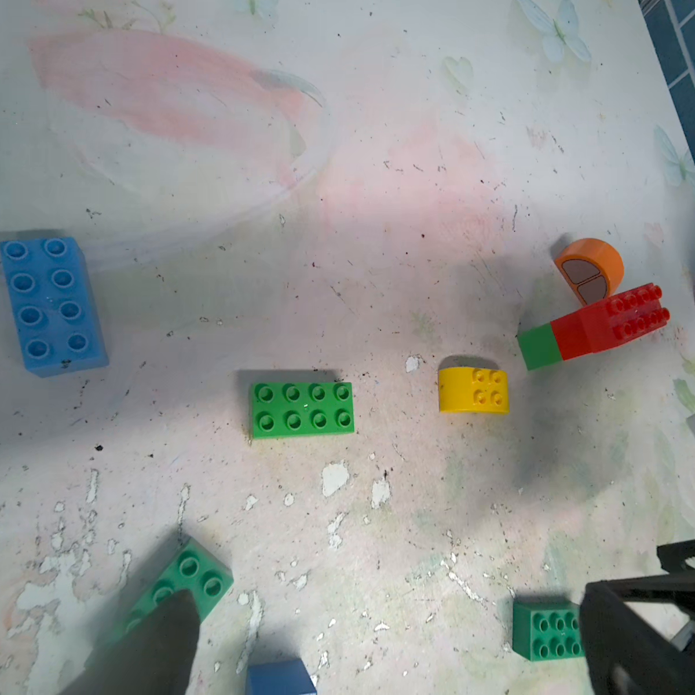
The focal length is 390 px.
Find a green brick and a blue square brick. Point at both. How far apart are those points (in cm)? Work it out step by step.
Green brick: at (291, 409), depth ~ 24.0 cm
Blue square brick: at (43, 264), depth ~ 20.1 cm
Difference in the image plane ~ 13.9 cm
Depth difference = 24.0 - 20.1 = 3.9 cm
Distance = sqrt(difference in the image plane**2 + depth difference**2) = sqrt(13.9**2 + 3.9**2) = 14.4 cm
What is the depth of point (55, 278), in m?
0.201
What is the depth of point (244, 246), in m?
0.265
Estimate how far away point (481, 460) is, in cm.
31.4
